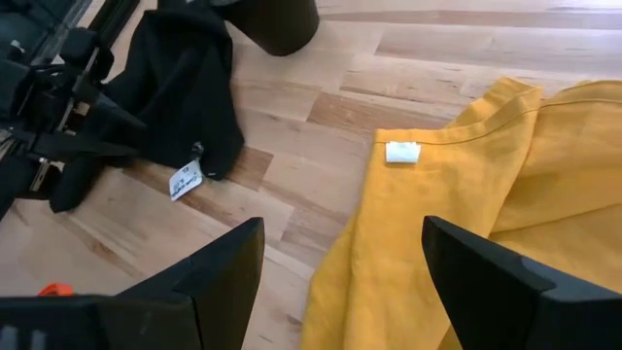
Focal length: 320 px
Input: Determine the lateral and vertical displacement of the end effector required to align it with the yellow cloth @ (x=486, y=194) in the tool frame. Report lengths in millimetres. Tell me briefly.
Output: Move 108mm to the right and 34mm down.
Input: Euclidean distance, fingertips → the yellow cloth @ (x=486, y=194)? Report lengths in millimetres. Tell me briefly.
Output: The yellow cloth @ (x=486, y=194) is 155mm away.
